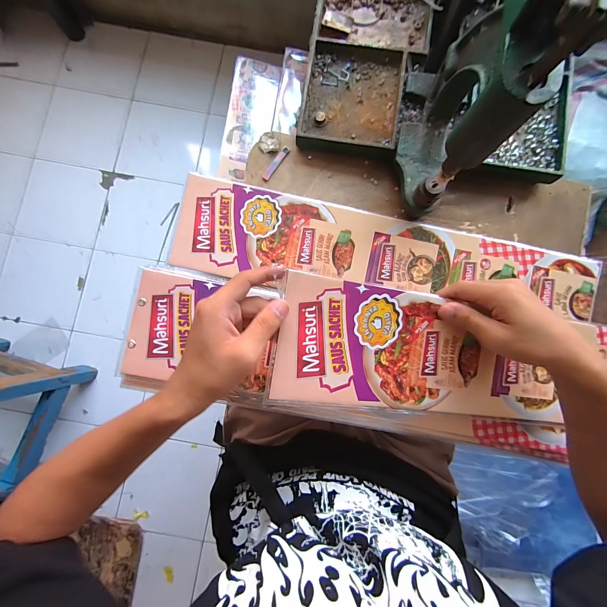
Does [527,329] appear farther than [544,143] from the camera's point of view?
No

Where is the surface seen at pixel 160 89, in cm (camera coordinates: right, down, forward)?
(-61.4, -91.8, 121.2)

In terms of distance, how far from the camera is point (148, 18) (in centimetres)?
122.7

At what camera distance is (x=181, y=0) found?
45.66 inches

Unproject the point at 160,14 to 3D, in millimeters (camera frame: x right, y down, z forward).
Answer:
(-612, -1236, 1208)

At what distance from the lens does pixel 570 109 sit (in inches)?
35.25

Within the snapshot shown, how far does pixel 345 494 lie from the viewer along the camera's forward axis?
0.360 meters

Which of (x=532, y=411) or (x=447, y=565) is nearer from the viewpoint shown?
(x=447, y=565)

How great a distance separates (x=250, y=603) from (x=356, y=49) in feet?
2.050

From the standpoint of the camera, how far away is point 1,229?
1.169m

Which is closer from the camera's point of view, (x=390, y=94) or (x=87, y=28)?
(x=390, y=94)

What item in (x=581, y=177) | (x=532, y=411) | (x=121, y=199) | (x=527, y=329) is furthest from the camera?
(x=121, y=199)

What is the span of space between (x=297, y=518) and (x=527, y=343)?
1.043 feet

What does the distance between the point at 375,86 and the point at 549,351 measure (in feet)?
1.292

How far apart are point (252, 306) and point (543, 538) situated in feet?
4.656

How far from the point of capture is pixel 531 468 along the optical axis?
0.973m

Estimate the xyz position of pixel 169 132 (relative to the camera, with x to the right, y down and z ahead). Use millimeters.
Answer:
(-568, -725, 1198)

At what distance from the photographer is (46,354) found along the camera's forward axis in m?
1.104

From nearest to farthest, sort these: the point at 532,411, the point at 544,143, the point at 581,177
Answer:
the point at 532,411 → the point at 544,143 → the point at 581,177

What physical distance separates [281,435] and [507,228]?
44.0cm

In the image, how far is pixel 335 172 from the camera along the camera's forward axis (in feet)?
1.302

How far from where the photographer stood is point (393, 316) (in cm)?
30.1

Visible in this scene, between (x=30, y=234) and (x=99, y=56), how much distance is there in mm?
837
